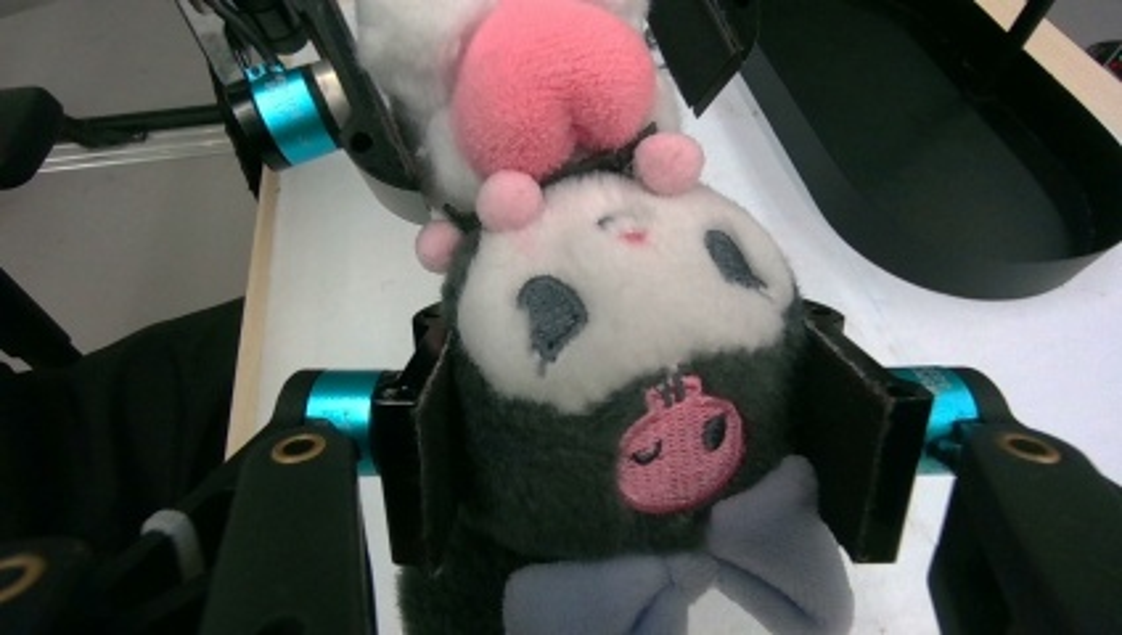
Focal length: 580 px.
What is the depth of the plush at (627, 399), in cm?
7.2
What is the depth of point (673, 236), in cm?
6.6
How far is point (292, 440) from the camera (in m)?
0.064
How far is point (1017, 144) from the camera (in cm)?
34.4
